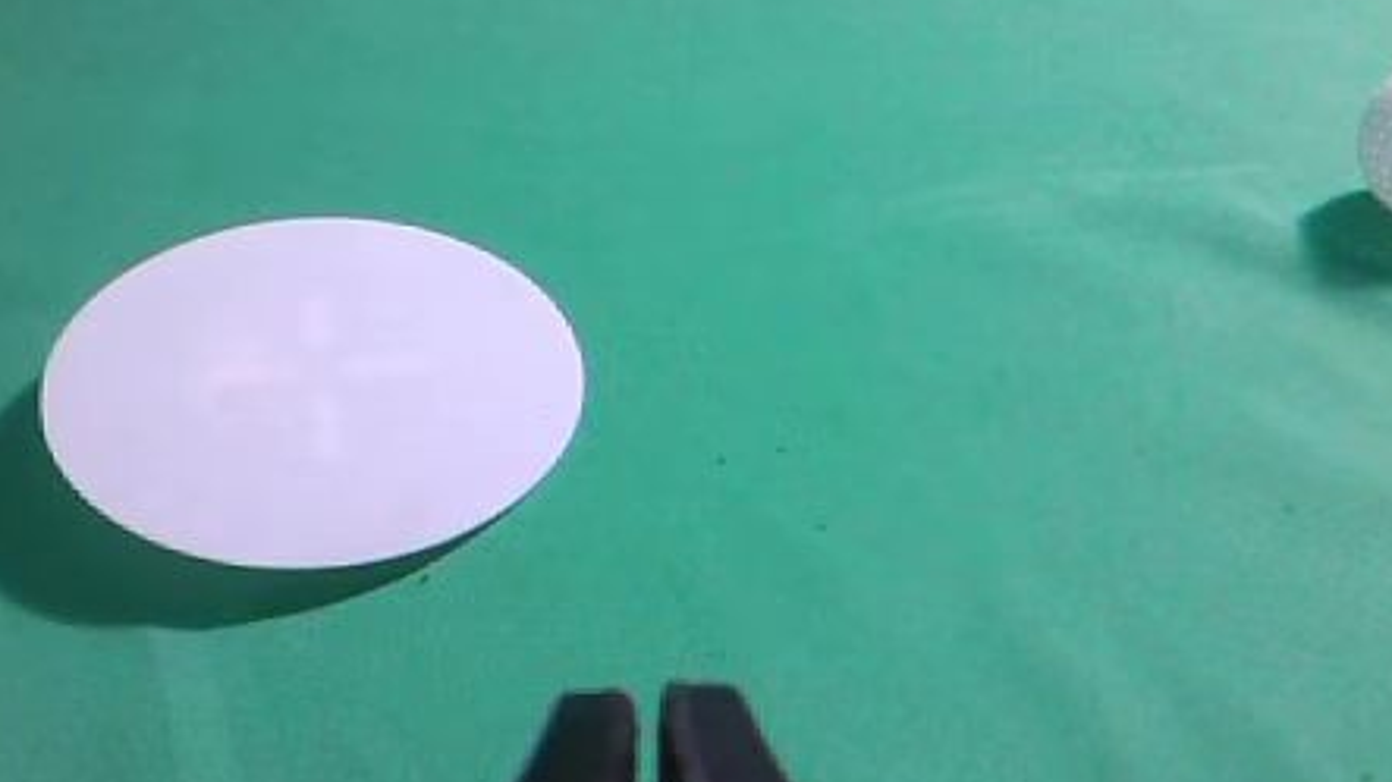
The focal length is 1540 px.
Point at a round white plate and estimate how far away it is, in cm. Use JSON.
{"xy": [328, 391], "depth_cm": 34.3}
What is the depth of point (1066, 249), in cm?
37.5
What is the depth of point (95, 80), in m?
0.483
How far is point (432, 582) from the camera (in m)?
0.307
